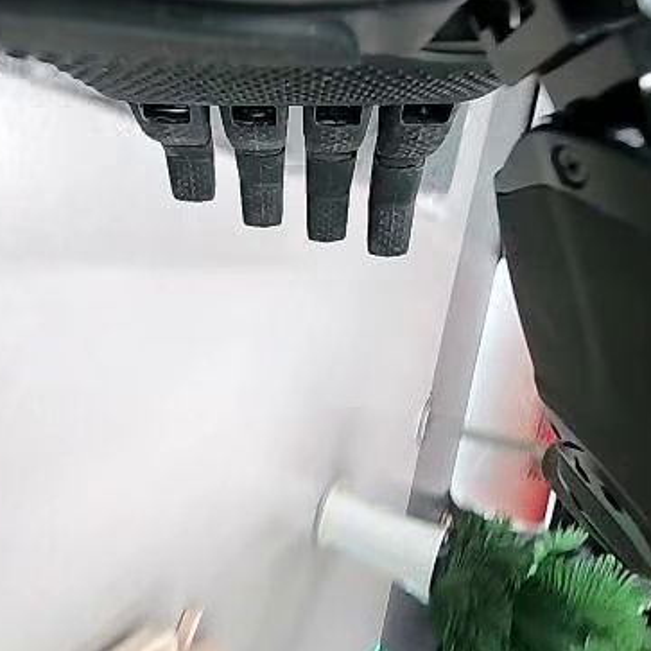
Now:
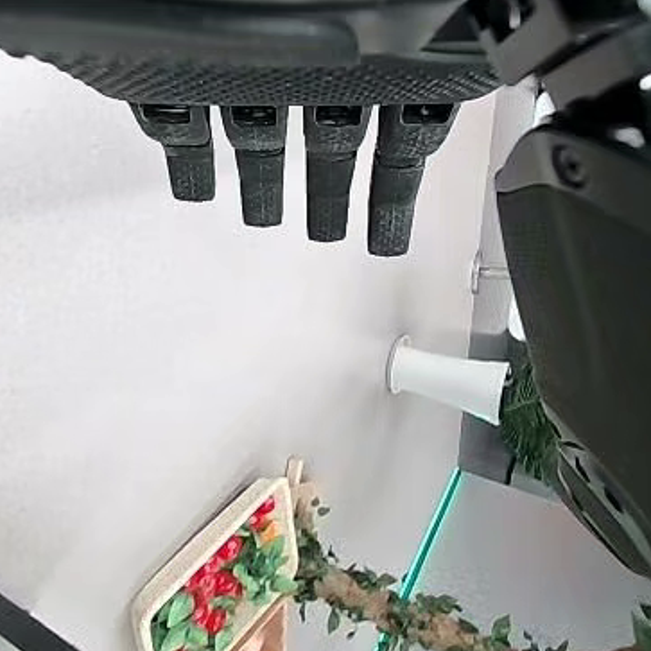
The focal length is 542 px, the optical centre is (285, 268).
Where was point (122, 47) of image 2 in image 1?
on the gripper
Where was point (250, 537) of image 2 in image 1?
out of view
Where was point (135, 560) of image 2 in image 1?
out of view
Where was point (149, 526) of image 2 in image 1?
out of view
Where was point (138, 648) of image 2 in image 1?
out of view
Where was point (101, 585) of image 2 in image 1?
out of view
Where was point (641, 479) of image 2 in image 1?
on the gripper
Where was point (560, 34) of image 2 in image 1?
on the gripper
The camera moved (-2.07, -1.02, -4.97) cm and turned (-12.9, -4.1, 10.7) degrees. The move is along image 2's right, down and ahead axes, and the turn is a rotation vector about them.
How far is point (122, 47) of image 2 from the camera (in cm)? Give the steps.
Same point in image 1: it moves with the camera, so can't triangulate
Depth by eye ~ 6.3 cm
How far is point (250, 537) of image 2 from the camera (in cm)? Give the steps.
Same point in image 1: out of view, so can't triangulate
Depth by eye ~ 130.4 cm
